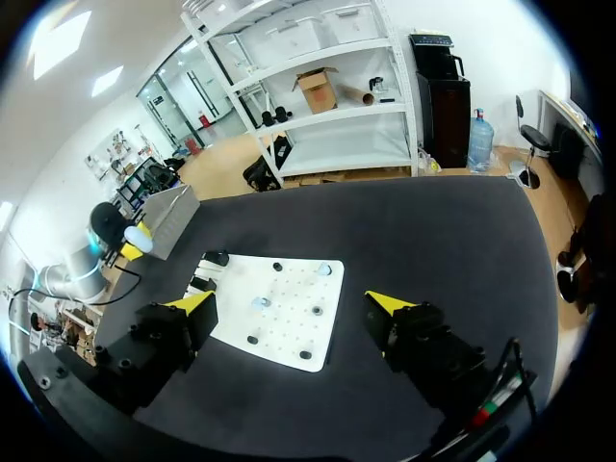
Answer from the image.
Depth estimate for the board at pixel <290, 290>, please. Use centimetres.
28.7 cm
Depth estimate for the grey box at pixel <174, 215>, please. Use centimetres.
50.0 cm
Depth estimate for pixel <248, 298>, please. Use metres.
0.301 m
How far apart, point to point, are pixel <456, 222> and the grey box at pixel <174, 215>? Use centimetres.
64.6 cm
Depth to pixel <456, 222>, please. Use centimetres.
24.8 cm
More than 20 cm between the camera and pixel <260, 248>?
yes
